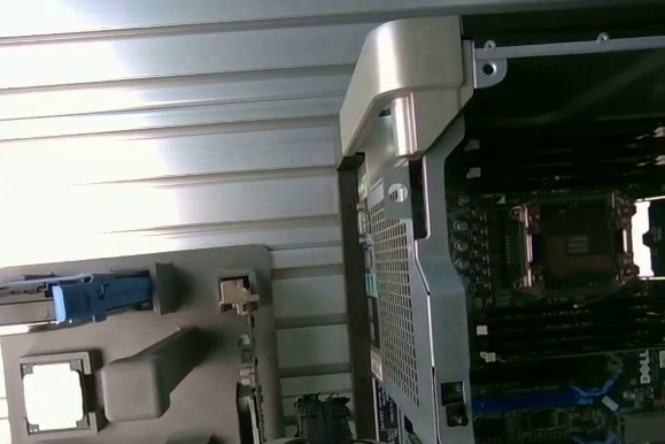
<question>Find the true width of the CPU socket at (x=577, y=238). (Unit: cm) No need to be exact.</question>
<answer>I'd estimate 8 cm.</answer>
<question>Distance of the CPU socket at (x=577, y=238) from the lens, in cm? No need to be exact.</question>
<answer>I'd estimate 34 cm.</answer>
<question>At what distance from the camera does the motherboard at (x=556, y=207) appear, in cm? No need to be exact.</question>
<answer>Around 34 cm.</answer>
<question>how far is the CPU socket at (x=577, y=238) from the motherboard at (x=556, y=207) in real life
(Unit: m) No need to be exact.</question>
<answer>The distance is about 0.03 m.</answer>
